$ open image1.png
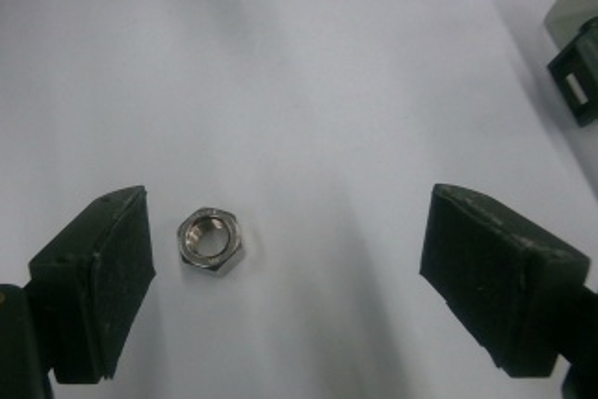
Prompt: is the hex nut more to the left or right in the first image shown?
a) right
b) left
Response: b

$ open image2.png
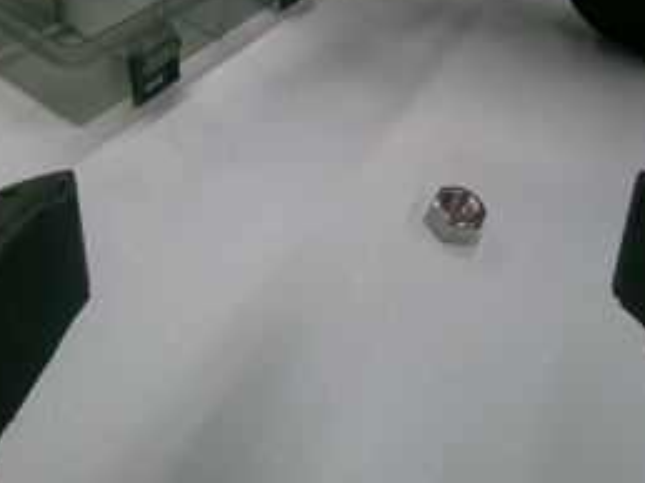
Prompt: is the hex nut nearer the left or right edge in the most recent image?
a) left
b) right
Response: b

